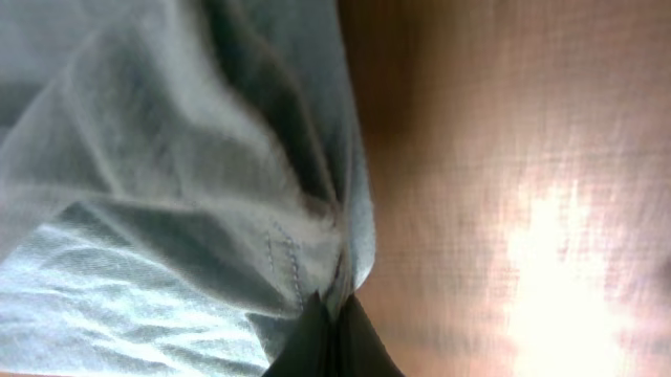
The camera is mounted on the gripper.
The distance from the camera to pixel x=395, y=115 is 0.071 m.
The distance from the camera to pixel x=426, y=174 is 0.076 m.
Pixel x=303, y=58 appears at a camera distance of 0.073 m.
